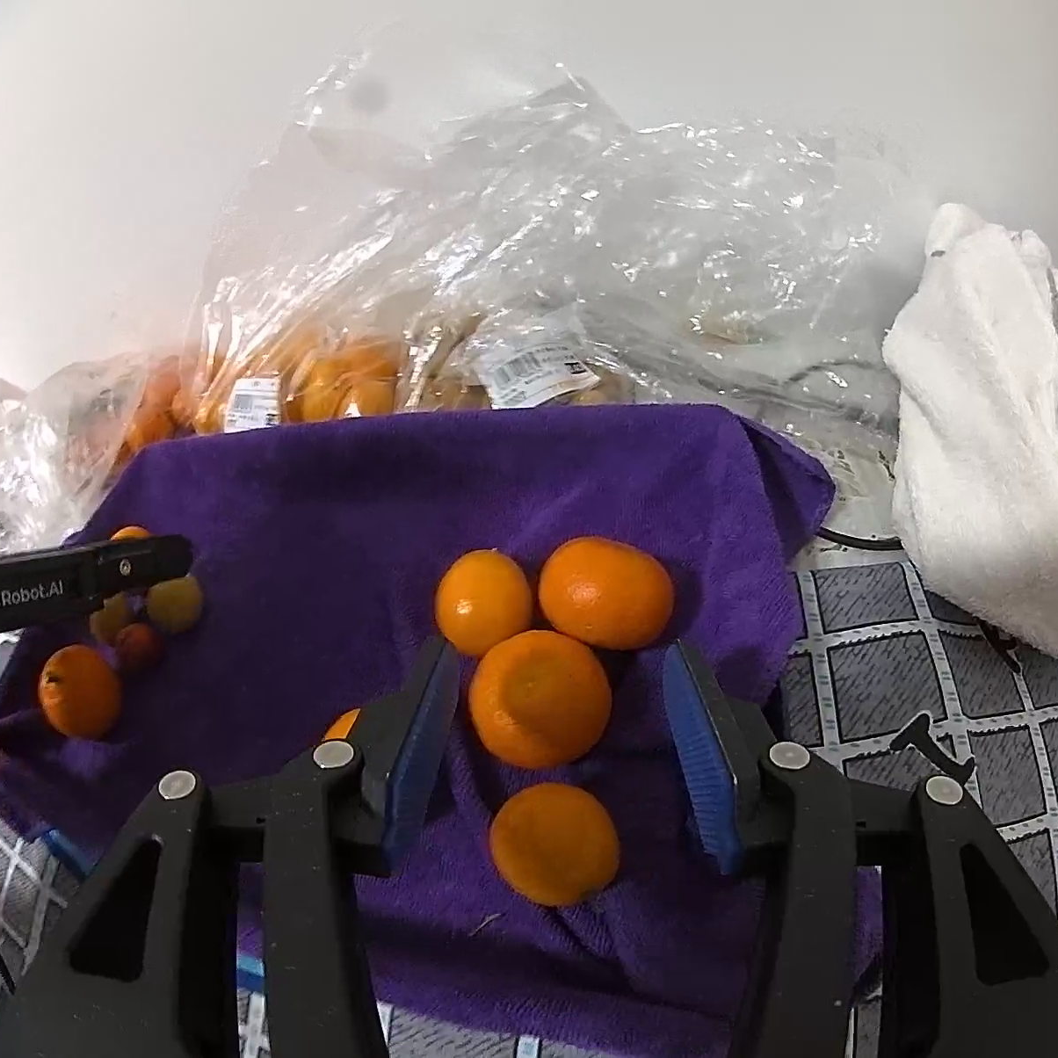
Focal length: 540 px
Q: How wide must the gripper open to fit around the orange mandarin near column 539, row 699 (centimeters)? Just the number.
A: 3.9
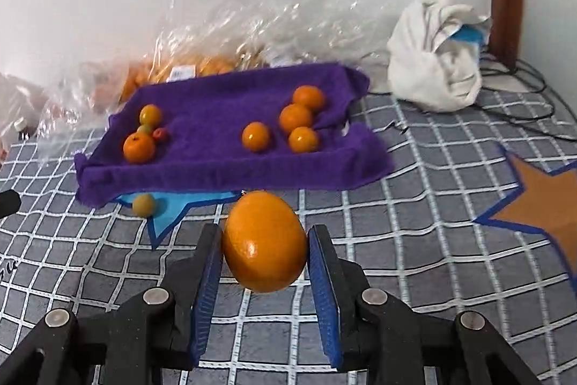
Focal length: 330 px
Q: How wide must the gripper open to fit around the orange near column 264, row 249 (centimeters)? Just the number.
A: 2.9
